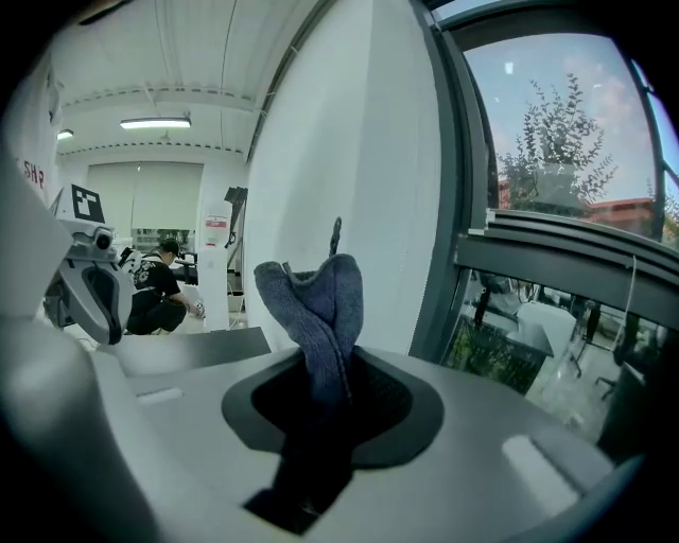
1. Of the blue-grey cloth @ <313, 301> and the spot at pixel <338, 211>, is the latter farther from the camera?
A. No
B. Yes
B. Yes
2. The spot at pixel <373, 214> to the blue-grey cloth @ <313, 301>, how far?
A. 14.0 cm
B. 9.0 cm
A. 14.0 cm
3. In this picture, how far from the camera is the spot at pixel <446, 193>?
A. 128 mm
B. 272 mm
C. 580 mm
B. 272 mm
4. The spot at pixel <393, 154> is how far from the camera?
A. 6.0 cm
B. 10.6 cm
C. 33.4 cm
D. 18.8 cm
D. 18.8 cm
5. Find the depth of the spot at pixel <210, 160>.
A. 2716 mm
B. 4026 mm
A. 2716 mm
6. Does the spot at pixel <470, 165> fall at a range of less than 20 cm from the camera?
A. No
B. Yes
A. No
